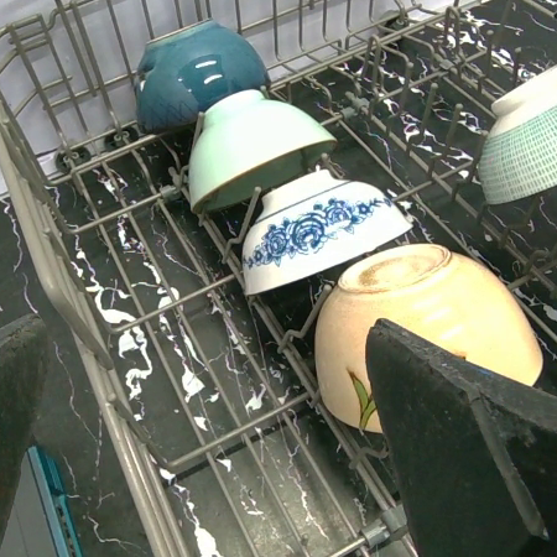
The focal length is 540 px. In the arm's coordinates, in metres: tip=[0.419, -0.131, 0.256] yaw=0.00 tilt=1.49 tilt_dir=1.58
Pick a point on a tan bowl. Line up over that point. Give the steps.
Tan bowl: at (423, 310)
Going straight down, the gripper lands at: (239, 504)
Gap right in the picture ≈ 0.094 m
Gap up in the picture ≈ 0.054 m
Picture right, in the arm's axes = (cos(yaw), sin(yaw)) = (cos(0.00), sin(0.00)) = (1.000, 0.000)
Picture up, in the arm's axes = (-sin(yaw), cos(yaw)) = (0.000, 1.000)
Move = gap right * picture right + gap up * picture up = 0.094 * (1.000, 0.000) + 0.054 * (0.000, 1.000) = (0.094, 0.054) m
New position = tip + move = (0.419, -0.131) + (0.094, 0.054) = (0.513, -0.077) m
Length of the move = sqrt(0.094^2 + 0.054^2) = 0.108 m
Lined up before moving (within 0.02 m)? 0.108 >= 0.02, so no
